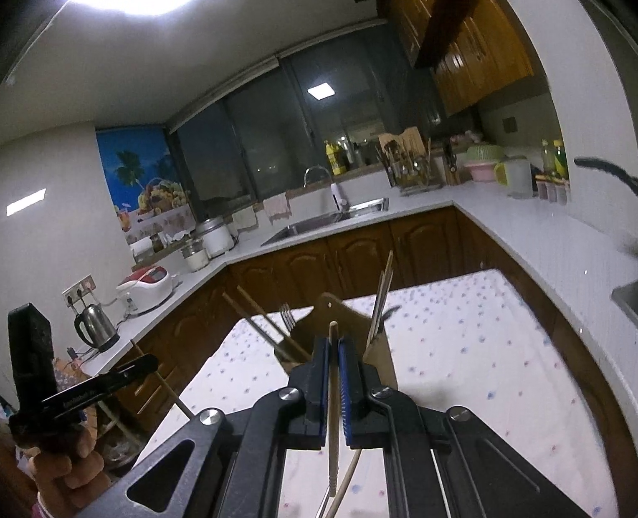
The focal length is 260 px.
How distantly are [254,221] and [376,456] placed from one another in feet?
6.55

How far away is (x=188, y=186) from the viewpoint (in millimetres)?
2270

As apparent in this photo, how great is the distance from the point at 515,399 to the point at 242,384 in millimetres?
513

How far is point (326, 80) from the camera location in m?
1.69

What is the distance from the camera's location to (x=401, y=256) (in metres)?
1.32

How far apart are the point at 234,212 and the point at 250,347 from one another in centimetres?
168.2

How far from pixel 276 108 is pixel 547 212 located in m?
2.02

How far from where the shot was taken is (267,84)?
1.81 metres

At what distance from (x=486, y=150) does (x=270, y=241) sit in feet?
4.95

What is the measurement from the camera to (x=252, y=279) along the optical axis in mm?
1625

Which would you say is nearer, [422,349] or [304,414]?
[304,414]

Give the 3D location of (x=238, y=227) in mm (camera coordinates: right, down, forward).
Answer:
(-688, -277, 2122)

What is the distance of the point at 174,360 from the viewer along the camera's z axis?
42.11 inches

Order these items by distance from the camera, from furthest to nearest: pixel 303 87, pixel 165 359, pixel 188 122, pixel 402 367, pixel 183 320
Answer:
pixel 188 122 → pixel 303 87 → pixel 183 320 → pixel 165 359 → pixel 402 367

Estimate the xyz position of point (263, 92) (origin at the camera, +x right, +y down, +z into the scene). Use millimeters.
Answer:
(-491, -1437, 1843)

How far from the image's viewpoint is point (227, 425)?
6.4cm

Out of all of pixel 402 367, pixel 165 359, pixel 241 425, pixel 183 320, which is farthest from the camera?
pixel 183 320

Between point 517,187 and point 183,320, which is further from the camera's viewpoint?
point 183,320

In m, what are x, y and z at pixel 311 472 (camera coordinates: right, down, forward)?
(-0.014, 0.287, 0.259)

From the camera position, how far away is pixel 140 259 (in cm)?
152.9

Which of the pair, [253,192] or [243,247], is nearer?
[243,247]

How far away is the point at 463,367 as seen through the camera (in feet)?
1.09

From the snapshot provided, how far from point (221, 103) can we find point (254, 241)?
54.61 inches
